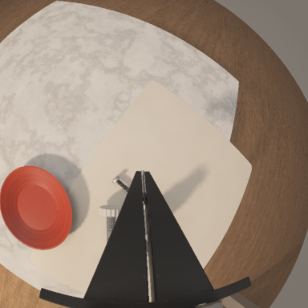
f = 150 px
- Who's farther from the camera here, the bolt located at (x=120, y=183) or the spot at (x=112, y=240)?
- The bolt located at (x=120, y=183)
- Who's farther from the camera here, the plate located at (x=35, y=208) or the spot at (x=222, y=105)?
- The spot at (x=222, y=105)
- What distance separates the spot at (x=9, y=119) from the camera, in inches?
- 7.6 in
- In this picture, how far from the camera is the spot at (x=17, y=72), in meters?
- 0.203 m
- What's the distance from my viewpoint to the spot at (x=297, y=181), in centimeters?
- 166.0 cm
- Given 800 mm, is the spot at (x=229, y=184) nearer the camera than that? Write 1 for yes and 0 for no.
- 1
